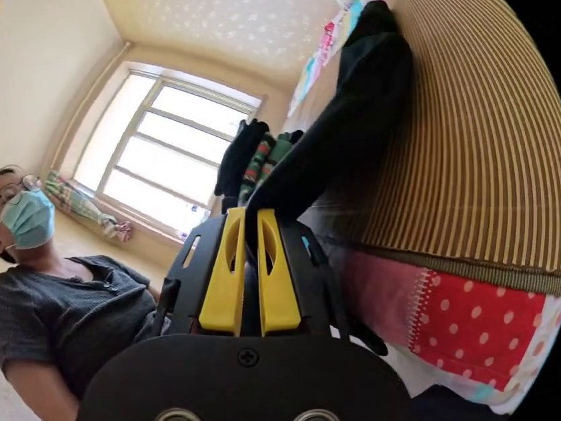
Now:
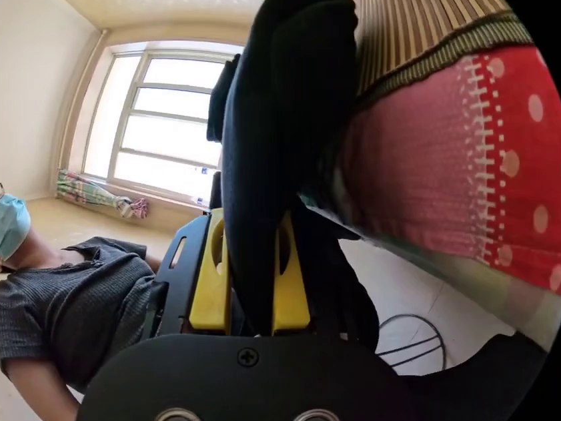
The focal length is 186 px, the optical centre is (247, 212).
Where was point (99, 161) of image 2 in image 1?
[91, 173]
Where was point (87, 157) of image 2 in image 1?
[81, 165]
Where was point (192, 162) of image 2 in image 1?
[184, 197]
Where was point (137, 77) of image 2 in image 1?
[147, 100]
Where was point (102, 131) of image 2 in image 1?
[101, 144]
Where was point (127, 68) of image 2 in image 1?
[139, 88]
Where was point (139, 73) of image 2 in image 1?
[149, 97]
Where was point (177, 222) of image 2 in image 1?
[158, 252]
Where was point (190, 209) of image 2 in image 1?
[173, 242]
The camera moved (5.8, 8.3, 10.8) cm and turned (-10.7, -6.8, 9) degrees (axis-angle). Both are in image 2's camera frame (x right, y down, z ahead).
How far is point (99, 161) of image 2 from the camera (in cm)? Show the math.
Match in image 1: (91, 173)
Lens distortion: too large to triangulate
Depth ≈ 196.5 cm
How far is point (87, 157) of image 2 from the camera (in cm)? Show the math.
Match in image 1: (81, 165)
Lens distortion: too large to triangulate
Depth ≈ 196.5 cm
